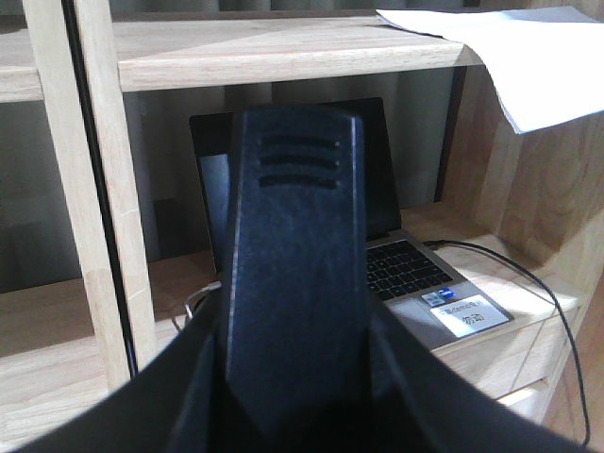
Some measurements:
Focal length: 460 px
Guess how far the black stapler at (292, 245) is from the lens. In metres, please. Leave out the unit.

0.094

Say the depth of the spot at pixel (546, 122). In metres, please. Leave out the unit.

0.357

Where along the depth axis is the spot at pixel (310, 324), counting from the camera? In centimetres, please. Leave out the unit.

8.6

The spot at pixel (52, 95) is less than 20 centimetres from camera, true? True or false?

False

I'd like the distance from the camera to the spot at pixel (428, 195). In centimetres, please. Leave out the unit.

96.7

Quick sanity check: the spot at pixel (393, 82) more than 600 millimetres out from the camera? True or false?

True

